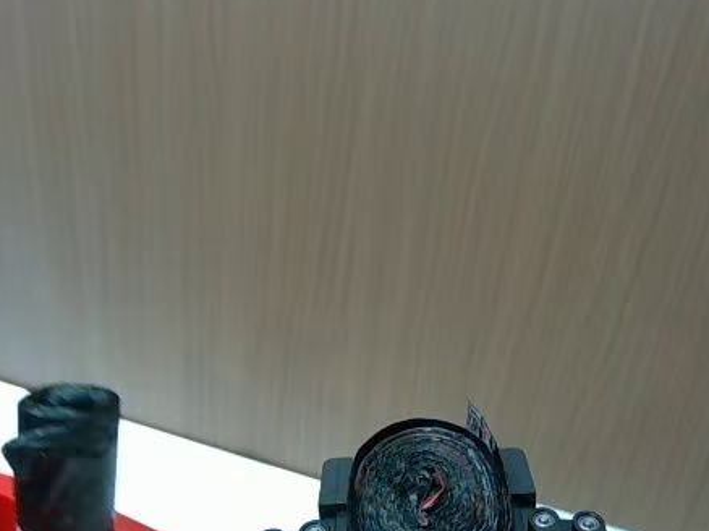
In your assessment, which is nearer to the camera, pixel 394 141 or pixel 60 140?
pixel 394 141

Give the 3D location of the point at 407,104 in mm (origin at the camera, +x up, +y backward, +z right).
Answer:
(101, -399, 33)

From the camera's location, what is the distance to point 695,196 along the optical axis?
356mm

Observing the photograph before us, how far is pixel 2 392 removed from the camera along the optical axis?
23.52 inches

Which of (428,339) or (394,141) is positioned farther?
(428,339)

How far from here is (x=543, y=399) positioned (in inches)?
17.09

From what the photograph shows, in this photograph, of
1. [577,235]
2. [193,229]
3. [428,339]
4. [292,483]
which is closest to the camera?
[577,235]

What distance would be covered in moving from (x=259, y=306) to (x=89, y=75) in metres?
0.205

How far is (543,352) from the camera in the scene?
1.387 ft

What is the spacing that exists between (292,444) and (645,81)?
0.376 meters

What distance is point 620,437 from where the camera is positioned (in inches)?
16.66

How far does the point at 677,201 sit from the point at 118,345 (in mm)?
445

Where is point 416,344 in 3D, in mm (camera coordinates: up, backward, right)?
(-56, -455, 45)

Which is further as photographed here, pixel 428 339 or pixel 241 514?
pixel 241 514

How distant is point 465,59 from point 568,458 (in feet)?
0.931

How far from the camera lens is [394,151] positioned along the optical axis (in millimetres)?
413

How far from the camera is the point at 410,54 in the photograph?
1.274 feet

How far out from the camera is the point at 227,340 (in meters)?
0.512

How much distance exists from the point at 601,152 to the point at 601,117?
0.068 ft

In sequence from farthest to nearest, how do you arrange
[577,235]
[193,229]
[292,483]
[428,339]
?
1. [292,483]
2. [193,229]
3. [428,339]
4. [577,235]

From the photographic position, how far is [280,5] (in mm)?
407

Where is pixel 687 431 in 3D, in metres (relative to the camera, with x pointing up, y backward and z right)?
(-0.111, -0.404, 0.222)

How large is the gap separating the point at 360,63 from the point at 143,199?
0.659 feet
